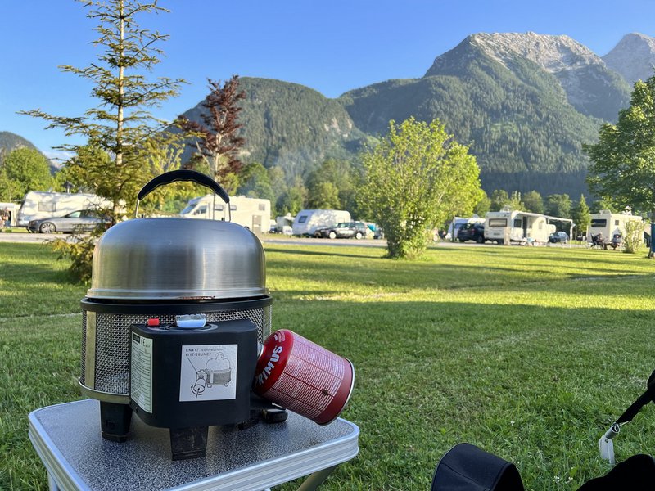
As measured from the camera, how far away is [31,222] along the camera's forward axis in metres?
26.2

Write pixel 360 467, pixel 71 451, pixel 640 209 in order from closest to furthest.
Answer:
1. pixel 71 451
2. pixel 360 467
3. pixel 640 209

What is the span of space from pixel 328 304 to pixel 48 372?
15.7 ft

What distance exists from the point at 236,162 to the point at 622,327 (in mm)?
21749

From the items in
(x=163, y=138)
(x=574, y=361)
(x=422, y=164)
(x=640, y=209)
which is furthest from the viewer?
(x=640, y=209)

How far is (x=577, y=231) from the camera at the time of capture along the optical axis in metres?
67.0

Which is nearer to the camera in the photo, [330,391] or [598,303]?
[330,391]

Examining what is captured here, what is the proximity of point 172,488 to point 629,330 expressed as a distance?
5.86 metres

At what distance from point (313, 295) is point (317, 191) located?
6441cm

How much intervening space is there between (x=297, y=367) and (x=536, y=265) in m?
18.1

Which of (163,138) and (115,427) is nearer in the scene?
(115,427)

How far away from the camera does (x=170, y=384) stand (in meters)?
1.12

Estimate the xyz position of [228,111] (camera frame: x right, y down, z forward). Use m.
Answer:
(-4.69, -6.32, 23.62)

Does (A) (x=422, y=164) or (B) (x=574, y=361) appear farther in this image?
(A) (x=422, y=164)

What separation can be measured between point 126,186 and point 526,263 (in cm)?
1449

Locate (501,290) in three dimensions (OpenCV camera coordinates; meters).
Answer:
(3.60, 0.92, 10.35)

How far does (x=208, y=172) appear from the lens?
28625 mm

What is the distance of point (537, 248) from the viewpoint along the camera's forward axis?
115ft

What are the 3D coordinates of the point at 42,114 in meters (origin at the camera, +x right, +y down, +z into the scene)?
(-5.30, -2.43, 9.30)

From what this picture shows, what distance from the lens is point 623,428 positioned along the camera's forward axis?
2.69m

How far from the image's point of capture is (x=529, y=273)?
14.5m

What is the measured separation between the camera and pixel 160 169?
11.4 metres

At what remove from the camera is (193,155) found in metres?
23.9
